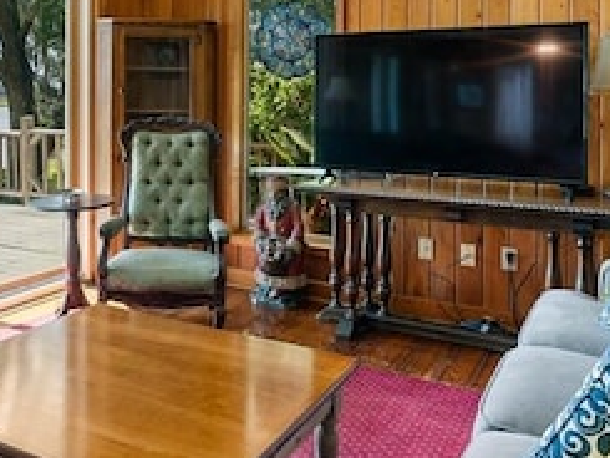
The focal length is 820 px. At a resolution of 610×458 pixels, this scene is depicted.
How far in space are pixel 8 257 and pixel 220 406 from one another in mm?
3158

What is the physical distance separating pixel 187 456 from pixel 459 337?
2.71 m

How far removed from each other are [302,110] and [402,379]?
208 centimetres

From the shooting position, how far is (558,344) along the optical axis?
2740 mm

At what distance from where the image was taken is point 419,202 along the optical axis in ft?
13.7

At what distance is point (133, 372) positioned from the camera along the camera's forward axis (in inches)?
92.7

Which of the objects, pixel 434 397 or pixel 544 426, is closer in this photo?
pixel 544 426

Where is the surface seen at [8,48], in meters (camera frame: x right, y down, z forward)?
(-1.73, -1.06, 4.57)

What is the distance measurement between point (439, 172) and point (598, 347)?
1.77 meters

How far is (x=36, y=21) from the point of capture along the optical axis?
4.80 m

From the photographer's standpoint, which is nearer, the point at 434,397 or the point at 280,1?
the point at 434,397

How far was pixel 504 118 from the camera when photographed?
4.23m

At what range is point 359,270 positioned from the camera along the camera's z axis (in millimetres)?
4513

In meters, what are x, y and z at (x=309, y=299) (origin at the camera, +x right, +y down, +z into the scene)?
(0.01, 0.43, 5.04)

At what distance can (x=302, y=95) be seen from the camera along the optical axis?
5.24 metres

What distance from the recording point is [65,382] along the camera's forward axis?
224 cm

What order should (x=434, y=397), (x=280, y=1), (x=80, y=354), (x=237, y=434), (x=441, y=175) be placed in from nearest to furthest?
(x=237, y=434), (x=80, y=354), (x=434, y=397), (x=441, y=175), (x=280, y=1)

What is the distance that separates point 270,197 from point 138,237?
865mm

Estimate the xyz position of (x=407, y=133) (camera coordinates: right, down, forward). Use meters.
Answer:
(0.50, -0.49, 4.43)

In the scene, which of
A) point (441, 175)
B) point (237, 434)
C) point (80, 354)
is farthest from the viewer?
point (441, 175)

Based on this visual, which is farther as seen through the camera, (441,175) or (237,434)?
(441,175)

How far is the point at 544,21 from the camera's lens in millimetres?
4492

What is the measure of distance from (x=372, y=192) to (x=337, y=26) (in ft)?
3.89
